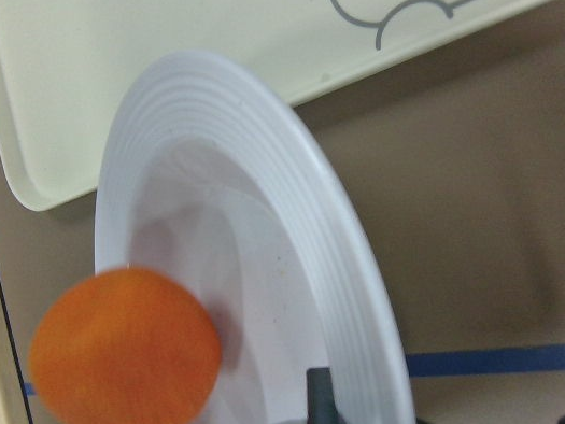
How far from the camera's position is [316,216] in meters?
0.138

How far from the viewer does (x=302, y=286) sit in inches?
7.53

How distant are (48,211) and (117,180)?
4.92 inches

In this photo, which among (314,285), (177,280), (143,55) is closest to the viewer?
(314,285)

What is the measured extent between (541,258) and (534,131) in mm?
46

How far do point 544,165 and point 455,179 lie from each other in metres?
0.031

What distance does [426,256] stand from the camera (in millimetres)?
203

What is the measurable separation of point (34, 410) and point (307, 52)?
33.7cm

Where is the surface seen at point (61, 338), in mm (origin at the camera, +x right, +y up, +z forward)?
(-98, -56, 226)

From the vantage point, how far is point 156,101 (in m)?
0.195

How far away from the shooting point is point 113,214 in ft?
0.848

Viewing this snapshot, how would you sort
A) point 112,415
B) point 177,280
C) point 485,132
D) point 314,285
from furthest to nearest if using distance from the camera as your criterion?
point 177,280, point 112,415, point 485,132, point 314,285

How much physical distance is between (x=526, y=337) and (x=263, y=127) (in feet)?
0.415

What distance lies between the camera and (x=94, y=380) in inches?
8.70

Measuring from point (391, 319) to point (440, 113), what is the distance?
0.100 meters

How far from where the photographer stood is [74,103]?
311 millimetres

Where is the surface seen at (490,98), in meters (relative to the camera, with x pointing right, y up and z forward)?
(0.077, 0.042, 0.183)

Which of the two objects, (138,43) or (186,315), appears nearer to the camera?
(186,315)

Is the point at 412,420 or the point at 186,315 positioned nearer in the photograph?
the point at 412,420

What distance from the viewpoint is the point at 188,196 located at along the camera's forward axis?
225mm

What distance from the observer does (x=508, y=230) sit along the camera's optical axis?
0.185m

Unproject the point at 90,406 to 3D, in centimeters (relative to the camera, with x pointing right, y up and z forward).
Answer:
(-8.4, -8.5, 22.2)
